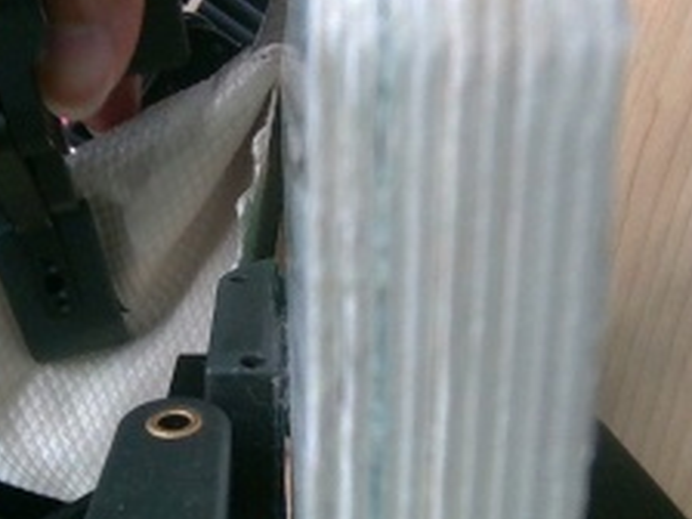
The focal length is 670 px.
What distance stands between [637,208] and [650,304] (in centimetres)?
4.4

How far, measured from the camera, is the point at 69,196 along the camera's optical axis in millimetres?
124

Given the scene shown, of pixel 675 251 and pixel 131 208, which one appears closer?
pixel 131 208

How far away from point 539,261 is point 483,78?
13 millimetres

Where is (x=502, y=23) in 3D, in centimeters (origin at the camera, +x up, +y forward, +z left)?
(1.4, 4.3, -0.9)

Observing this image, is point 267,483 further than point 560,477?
Yes

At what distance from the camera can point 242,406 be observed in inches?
3.29

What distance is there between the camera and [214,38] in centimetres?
126.9

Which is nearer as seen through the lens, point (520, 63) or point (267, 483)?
point (520, 63)

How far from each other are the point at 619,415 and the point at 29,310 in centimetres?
17.8

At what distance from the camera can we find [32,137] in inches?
4.32

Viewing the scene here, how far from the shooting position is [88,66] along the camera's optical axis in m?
0.108

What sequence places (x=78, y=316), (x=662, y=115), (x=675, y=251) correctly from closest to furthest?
(x=78, y=316) < (x=675, y=251) < (x=662, y=115)

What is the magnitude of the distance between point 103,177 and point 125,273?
22 mm

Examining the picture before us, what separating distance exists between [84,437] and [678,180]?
21.7 cm

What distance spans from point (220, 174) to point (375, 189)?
111mm

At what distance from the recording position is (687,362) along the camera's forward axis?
212 millimetres

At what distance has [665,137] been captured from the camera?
271 mm

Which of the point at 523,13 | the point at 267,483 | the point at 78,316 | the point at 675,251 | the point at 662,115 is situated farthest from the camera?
the point at 662,115

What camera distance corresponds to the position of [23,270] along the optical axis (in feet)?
0.438

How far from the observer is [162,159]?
0.144 m

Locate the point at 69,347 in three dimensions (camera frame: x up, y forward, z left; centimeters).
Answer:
(-2.0, 14.9, 6.4)

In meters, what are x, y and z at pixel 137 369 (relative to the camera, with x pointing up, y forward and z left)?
(-0.027, 0.158, 0.051)
